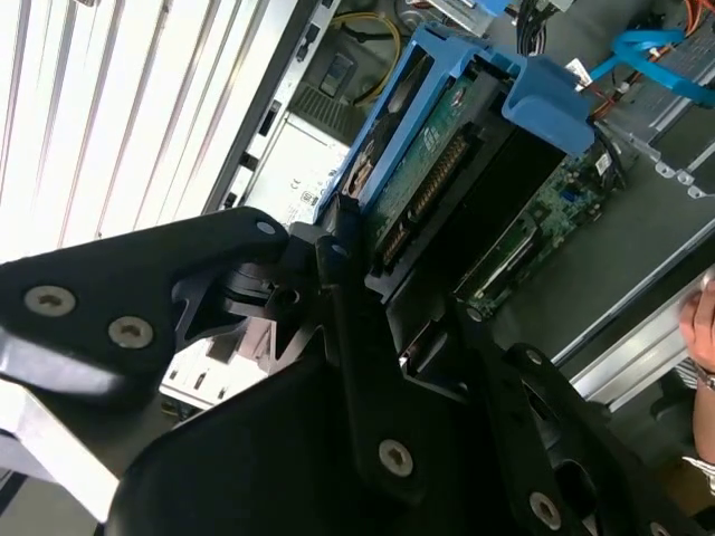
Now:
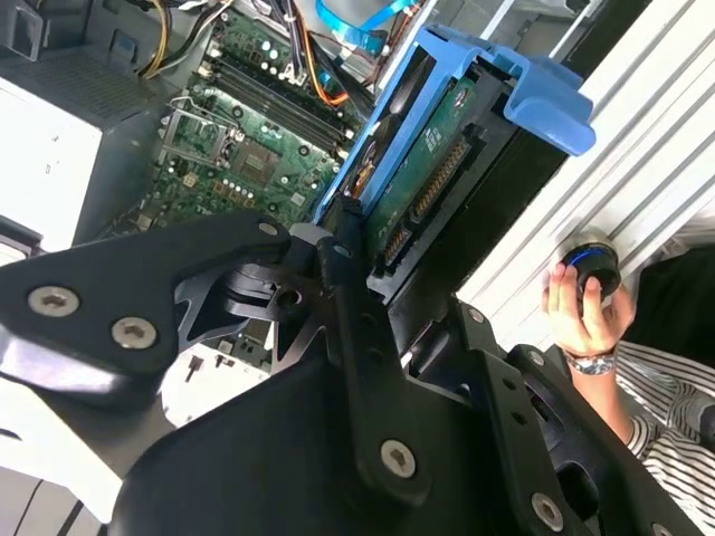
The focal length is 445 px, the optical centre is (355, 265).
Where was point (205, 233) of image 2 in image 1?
on the gripper
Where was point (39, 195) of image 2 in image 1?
hidden
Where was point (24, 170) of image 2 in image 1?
[290, 202]
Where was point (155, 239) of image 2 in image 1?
on the gripper
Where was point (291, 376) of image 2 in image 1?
on the gripper
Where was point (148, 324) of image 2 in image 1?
on the gripper
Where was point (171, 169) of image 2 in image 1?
hidden
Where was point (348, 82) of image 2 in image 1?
hidden
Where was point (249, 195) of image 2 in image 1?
hidden
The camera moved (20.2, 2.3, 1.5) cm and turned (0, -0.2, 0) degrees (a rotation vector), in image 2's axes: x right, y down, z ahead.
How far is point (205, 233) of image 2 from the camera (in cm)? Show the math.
Same point in image 1: it moves with the camera, so can't triangulate
Depth by eye ≈ 9.5 cm
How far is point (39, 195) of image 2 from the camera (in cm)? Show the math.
Same point in image 1: hidden, so can't triangulate
Depth by eye ≈ 34.4 cm
